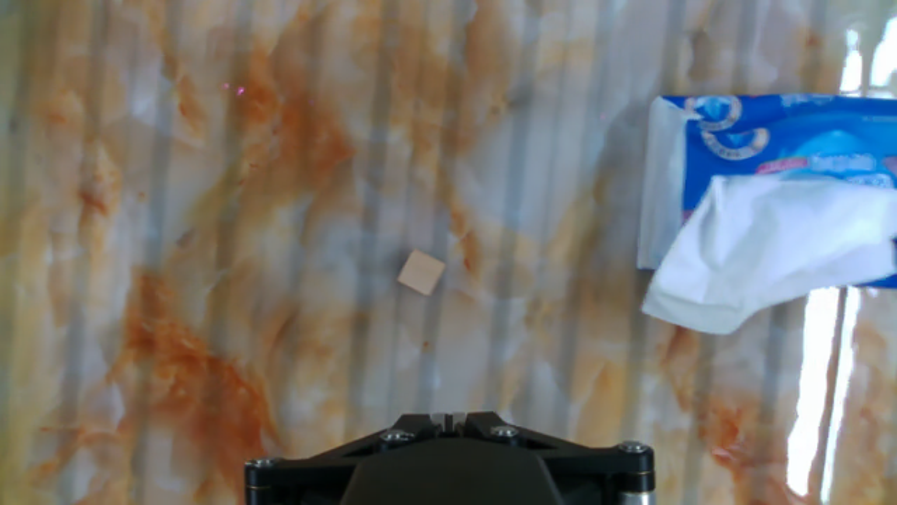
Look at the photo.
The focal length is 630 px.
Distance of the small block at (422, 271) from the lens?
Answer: 0.344 m
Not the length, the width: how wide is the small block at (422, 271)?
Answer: 0.020 m
